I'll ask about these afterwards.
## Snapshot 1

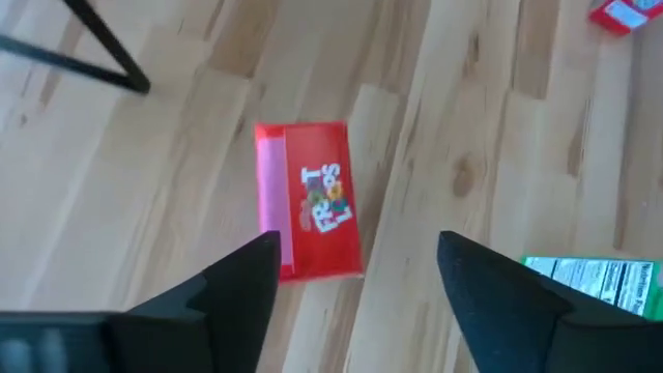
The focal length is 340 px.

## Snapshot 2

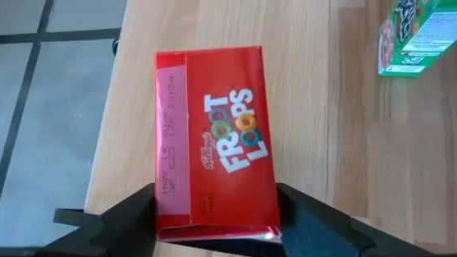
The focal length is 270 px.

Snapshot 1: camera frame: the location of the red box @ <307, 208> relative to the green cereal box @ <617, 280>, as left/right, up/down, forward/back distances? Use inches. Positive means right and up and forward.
[-7.2, 1.8, -2.1]
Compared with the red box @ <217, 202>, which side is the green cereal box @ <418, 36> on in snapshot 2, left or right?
right
